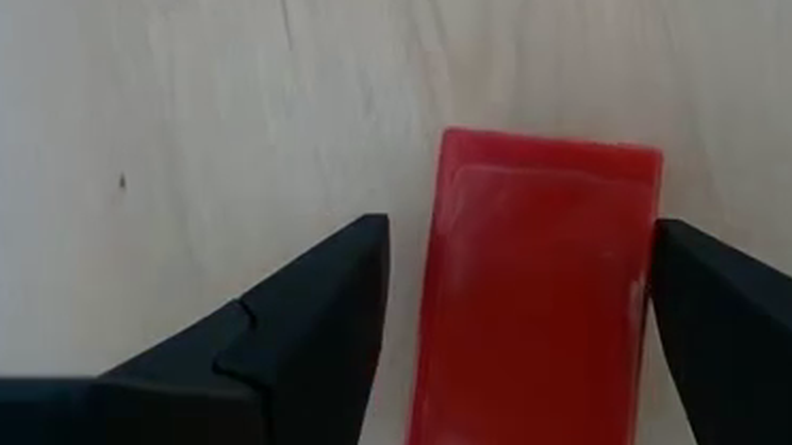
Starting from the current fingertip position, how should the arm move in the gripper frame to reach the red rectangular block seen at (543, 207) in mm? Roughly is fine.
right 3mm, then up 9mm, then back 5mm
